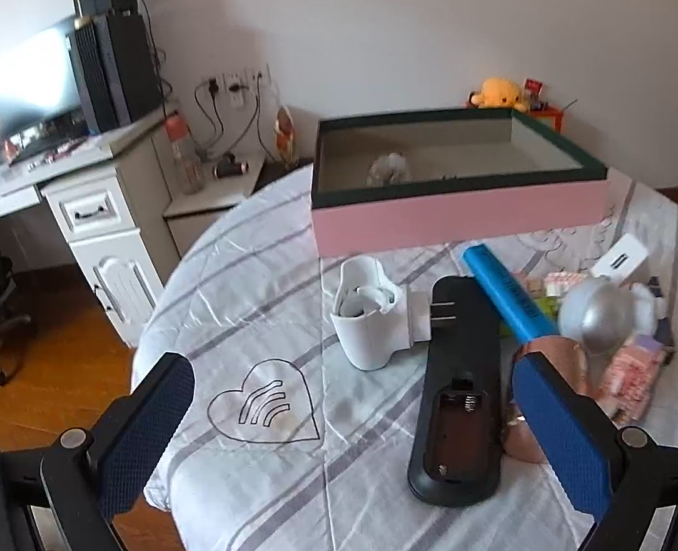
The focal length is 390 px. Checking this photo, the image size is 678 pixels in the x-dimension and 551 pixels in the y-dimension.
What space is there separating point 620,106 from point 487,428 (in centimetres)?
186.2

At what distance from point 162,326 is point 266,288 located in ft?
0.29

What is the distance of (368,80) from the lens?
4.139ft

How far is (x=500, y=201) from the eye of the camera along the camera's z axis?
300 millimetres

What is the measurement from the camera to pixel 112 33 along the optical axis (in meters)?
0.83

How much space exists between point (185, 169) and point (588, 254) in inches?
46.09

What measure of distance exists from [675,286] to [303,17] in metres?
1.33

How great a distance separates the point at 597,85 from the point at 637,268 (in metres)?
1.63

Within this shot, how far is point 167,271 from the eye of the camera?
1141 millimetres

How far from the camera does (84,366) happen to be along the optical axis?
3.941 feet

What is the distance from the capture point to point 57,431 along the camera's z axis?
3.172 feet

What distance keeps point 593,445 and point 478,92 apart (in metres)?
1.51

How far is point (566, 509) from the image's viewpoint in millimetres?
132

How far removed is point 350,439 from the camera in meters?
0.19

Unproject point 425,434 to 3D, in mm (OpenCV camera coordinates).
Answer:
(41, 78, 173)

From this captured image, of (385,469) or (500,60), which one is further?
(500,60)

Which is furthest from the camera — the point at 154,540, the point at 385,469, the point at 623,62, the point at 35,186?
the point at 623,62

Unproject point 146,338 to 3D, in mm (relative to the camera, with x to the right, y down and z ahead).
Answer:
(-150, 51, 273)

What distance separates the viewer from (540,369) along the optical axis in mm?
94

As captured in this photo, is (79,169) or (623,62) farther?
(623,62)

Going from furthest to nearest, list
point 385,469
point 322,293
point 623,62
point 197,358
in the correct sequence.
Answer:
point 623,62, point 322,293, point 197,358, point 385,469

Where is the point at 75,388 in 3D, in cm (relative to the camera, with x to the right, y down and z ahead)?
(-94.6, 42.8, 111.3)

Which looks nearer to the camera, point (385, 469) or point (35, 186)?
point (385, 469)
